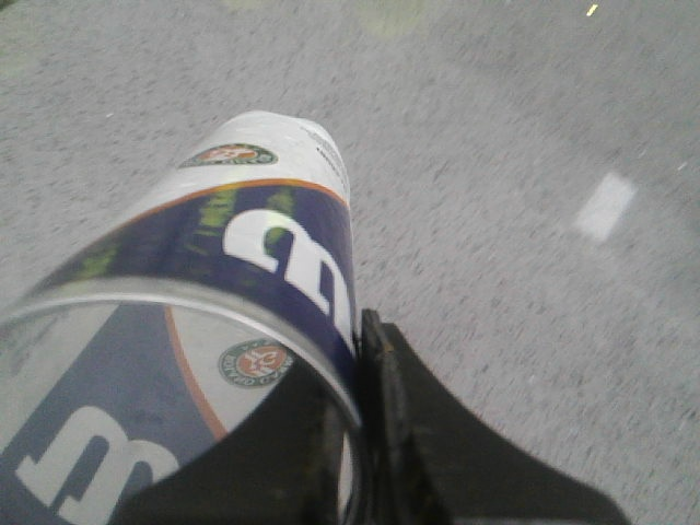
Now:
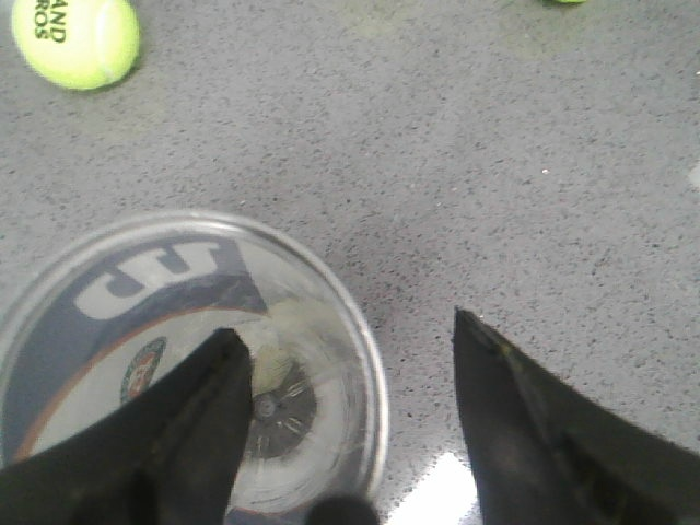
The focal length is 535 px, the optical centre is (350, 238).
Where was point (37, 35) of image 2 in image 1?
out of view
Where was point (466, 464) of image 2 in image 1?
hidden
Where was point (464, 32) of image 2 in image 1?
out of view
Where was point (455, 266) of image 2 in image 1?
hidden
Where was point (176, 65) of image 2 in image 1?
out of view
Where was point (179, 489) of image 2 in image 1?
on the gripper
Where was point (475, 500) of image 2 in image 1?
hidden
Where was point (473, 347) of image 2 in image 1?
on the gripper
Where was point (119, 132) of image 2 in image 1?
out of view
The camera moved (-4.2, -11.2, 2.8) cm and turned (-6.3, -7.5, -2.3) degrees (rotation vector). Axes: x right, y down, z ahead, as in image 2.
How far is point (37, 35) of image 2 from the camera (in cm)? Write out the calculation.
In image 1: out of view, so can't triangulate
Estimated depth ≈ 30.0 cm
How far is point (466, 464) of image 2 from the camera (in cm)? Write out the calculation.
In image 1: hidden, so can't triangulate
Estimated depth ≈ 29.2 cm
